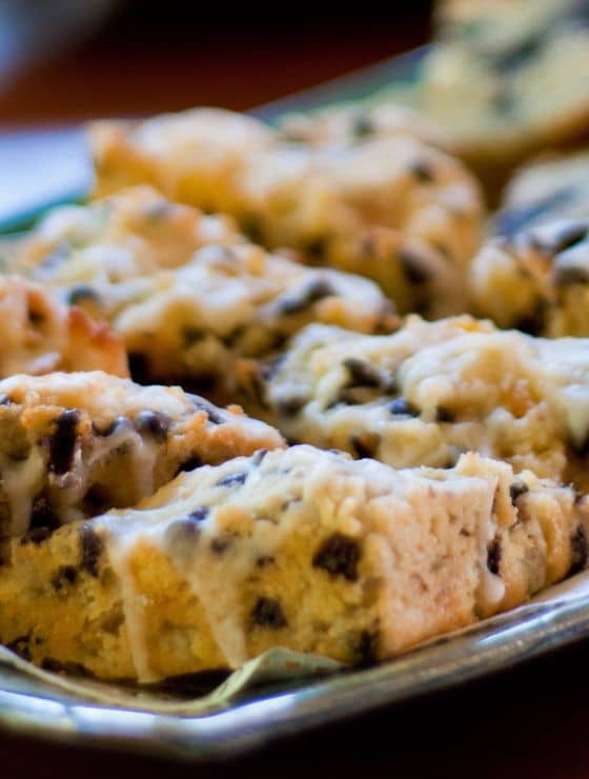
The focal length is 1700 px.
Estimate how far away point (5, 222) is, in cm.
42.0
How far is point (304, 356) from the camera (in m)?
0.311
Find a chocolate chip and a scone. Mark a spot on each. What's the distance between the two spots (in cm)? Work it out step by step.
Chocolate chip: pixel (63, 441), depth ≈ 26.4 cm
Scone: pixel (313, 194), depth ≈ 37.3 cm
Gap in the image plane ≈ 6.5 cm
Depth gap = 37.3 - 26.4 = 10.9 cm
Straight-line distance = √(gap in the image plane² + depth gap²) = √(6.5² + 10.9²) = 12.7 cm
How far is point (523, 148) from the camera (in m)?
0.440
